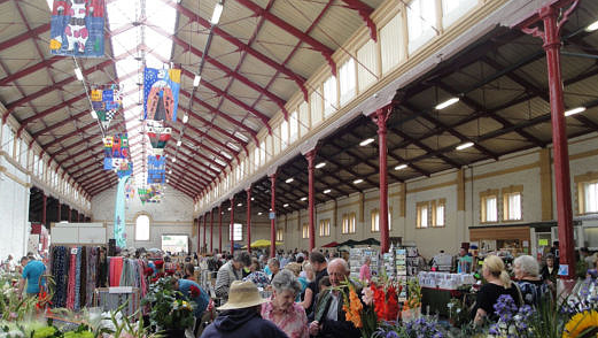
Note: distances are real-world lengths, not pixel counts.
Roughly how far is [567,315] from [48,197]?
41722 mm

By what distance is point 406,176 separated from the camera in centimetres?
2942

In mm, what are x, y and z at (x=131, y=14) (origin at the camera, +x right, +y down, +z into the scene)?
(-6622, -6101, 21925)

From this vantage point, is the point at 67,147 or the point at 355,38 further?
the point at 67,147

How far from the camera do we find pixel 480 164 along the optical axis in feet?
80.3

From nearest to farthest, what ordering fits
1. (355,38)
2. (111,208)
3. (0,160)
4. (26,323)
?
(26,323) → (355,38) → (0,160) → (111,208)

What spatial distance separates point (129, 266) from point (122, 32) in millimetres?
15906

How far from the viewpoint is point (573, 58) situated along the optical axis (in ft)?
48.1

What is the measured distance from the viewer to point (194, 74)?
2626 centimetres

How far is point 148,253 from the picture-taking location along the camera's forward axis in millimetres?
21390

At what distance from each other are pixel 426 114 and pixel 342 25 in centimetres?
553

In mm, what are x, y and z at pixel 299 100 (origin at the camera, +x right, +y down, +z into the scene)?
(1, -2901, 23592)

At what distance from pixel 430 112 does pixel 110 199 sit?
48.2 m

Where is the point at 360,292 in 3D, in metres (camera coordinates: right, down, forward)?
(0.58, 1.16, 5.22)

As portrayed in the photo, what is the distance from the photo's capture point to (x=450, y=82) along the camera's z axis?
17.5 metres

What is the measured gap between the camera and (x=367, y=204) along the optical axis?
3380 cm

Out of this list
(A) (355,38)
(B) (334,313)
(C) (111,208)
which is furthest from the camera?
(C) (111,208)

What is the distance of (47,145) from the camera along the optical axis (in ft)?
117

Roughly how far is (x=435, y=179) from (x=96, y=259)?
2007 cm

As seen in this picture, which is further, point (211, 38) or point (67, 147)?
point (67, 147)

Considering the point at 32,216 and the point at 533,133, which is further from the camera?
the point at 32,216

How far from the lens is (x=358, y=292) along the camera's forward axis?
17.2 ft

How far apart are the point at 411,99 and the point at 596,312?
17838 mm
